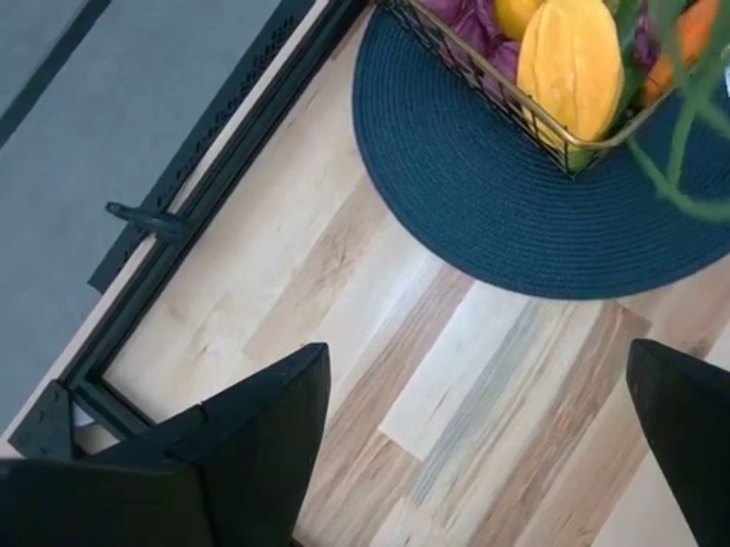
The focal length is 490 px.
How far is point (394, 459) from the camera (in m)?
0.379
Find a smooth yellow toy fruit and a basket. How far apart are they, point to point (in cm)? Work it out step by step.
Smooth yellow toy fruit: at (569, 69), depth ≈ 31.8 cm
Basket: at (575, 152), depth ≈ 33.3 cm
Offset across the image ≈ 5.2 cm
Depth offset = 33.3 - 31.8 = 1.5 cm
Distance = sqrt(offset across the image^2 + depth offset^2) = sqrt(5.2^2 + 1.5^2) = 5.4 cm
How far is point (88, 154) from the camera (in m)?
1.469
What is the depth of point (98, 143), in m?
1.471
